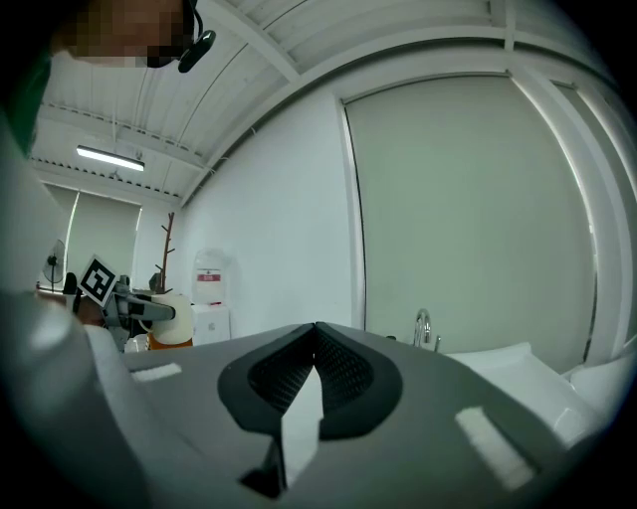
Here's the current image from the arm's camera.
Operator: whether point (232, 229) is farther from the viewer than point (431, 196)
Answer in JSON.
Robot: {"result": true}
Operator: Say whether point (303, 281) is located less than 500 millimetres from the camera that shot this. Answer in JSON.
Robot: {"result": false}
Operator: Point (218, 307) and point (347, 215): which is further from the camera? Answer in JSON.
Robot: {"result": "point (218, 307)"}
